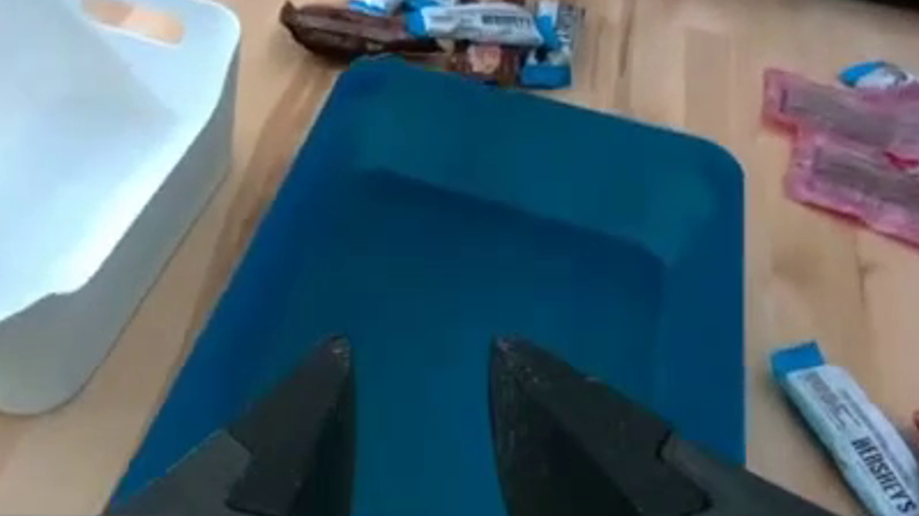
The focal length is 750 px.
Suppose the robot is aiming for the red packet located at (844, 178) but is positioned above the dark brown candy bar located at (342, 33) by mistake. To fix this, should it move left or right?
right
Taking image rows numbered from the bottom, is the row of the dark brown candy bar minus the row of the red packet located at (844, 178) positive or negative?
positive
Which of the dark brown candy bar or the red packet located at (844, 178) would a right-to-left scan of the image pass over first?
the red packet
